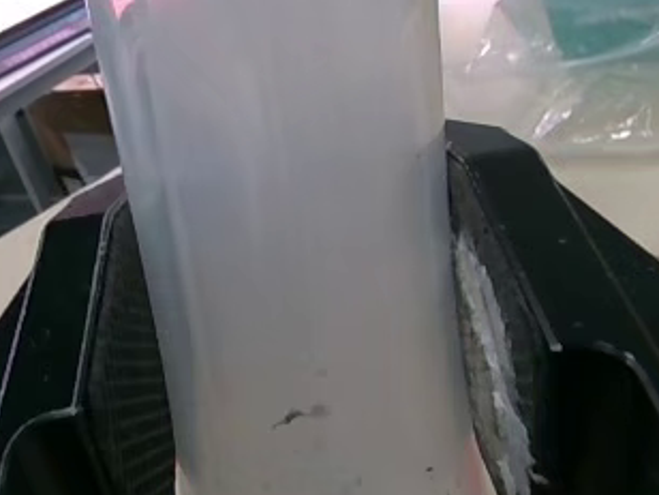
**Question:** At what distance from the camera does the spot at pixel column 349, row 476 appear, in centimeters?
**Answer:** The spot at pixel column 349, row 476 appears at a camera distance of 8.7 centimeters.

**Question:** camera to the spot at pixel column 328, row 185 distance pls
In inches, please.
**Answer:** The depth of the spot at pixel column 328, row 185 is 3.0 inches.

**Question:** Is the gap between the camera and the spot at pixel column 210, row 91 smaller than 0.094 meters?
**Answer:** Yes

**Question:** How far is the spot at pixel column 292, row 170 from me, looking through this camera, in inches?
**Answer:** The camera is separated from the spot at pixel column 292, row 170 by 3.0 inches.

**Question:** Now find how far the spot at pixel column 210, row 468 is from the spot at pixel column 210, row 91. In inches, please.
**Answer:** The real-world distance between the spot at pixel column 210, row 91 and the spot at pixel column 210, row 468 is approximately 1.6 inches.

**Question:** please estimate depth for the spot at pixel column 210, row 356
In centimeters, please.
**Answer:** From where the picture was taken, the spot at pixel column 210, row 356 is about 8.4 centimeters away.

